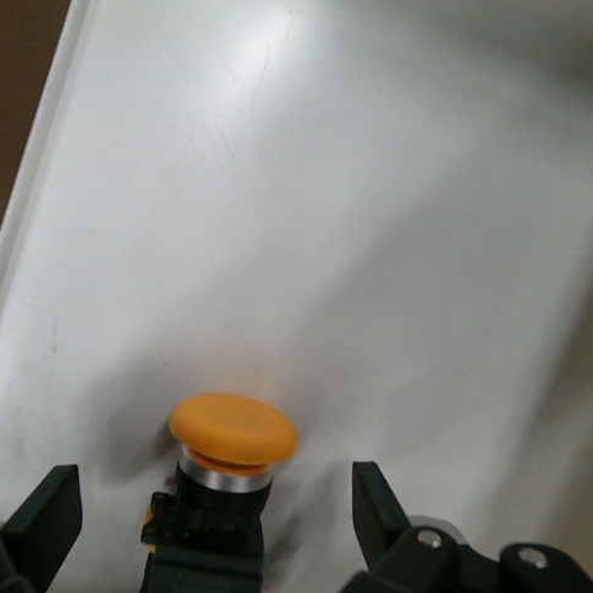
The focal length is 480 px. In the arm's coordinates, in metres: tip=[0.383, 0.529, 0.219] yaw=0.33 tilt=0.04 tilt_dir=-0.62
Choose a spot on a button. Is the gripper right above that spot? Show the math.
Button: pixel (226, 463)
Spot straight below the gripper: (215, 472)
Error right in the picture ≈ 0.005 m
Error up in the picture ≈ 0.017 m
Picture right, in the arm's axes = (cos(yaw), sin(yaw)) = (cos(0.33), sin(0.33)) = (0.946, 0.324)
Picture up, in the arm's axes = (-sin(yaw), cos(yaw)) = (-0.324, 0.946)
Move = error right × picture right + error up × picture up = 0.005 × (0.946, 0.324) + 0.017 × (-0.324, 0.946) = (-0.001, 0.018) m
New position = tip + move = (0.383, 0.529) + (-0.001, 0.018) = (0.382, 0.547) m
Length of the move = √((-0.001)² + 0.018²) = 0.018 m
Lined up (within 0.02 m)? 0.018 < 0.02, so yes
